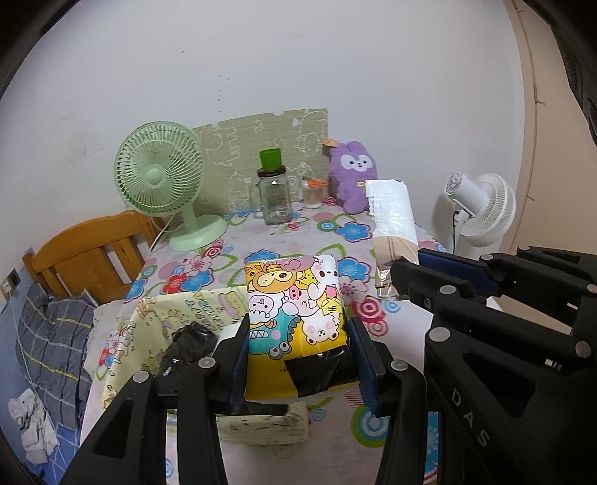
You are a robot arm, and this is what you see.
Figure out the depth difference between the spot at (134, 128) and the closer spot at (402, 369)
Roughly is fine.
0.40 m

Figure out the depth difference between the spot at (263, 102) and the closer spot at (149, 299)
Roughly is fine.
0.28 m

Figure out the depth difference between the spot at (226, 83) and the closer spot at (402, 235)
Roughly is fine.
0.34 m

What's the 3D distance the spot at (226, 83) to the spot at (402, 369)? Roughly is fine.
0.70 m

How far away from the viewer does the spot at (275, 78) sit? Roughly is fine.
0.49 m

